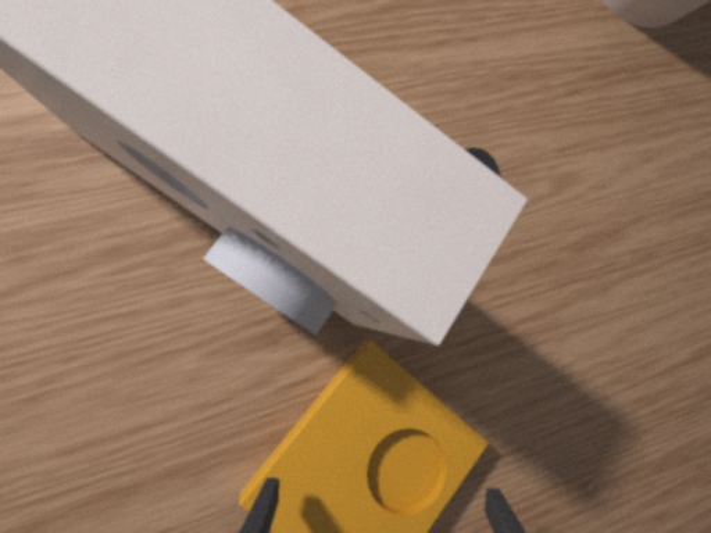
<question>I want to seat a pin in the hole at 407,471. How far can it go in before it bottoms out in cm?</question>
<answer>0.6 centimetres</answer>
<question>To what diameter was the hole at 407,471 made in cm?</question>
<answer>3.4 centimetres</answer>
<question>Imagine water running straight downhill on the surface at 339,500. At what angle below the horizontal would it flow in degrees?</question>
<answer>0°</answer>
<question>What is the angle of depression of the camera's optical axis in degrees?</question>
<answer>78°</answer>
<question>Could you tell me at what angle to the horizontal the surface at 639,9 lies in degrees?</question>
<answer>83°</answer>
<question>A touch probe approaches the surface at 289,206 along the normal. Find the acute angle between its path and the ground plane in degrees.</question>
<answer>90°</answer>
